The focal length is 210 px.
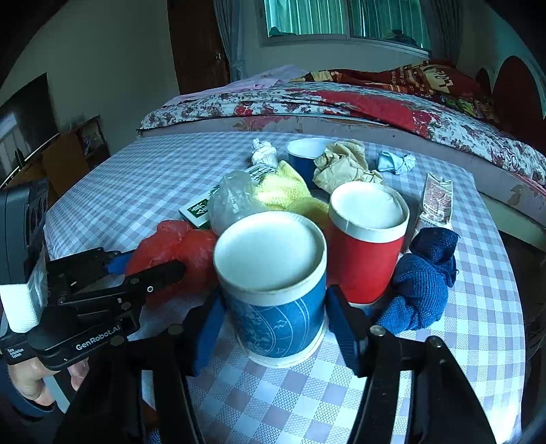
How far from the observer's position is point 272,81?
92.3cm

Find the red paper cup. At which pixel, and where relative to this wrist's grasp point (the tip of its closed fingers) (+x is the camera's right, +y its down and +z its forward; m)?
(367, 239), offset (0.049, -0.034, -0.024)

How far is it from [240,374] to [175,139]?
66.3 centimetres

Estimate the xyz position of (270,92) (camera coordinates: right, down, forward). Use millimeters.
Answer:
(-15, -429, 524)

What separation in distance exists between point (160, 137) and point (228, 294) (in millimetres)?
762

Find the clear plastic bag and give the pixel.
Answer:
[232, 202]

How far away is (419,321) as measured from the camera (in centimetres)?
10.8

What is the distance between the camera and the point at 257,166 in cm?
26.1

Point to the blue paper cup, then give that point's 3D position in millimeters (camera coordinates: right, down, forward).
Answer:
(273, 283), at (-1, 19, 82)

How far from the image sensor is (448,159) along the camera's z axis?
1.179ft

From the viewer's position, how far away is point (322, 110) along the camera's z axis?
45.9 cm

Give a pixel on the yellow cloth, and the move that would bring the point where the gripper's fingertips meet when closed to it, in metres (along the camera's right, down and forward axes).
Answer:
(287,191), offset (0.010, -0.076, 0.058)

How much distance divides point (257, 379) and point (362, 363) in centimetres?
8.9

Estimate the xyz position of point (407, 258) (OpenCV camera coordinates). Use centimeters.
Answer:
(9.6, 1.7, 12.9)

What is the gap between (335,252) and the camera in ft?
0.408

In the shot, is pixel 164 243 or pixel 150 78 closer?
pixel 164 243

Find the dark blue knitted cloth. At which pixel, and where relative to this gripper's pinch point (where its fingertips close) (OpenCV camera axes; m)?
(423,283), offset (0.098, -0.004, -0.018)

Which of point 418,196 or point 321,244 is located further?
point 418,196

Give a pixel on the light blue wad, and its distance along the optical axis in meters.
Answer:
(396, 162), 0.271 meters

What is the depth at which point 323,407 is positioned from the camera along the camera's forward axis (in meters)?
0.099

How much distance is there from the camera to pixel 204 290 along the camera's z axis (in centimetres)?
16.9

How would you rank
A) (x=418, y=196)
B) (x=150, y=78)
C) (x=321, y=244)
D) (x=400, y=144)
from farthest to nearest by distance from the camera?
(x=150, y=78), (x=400, y=144), (x=418, y=196), (x=321, y=244)

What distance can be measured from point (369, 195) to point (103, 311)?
181 millimetres
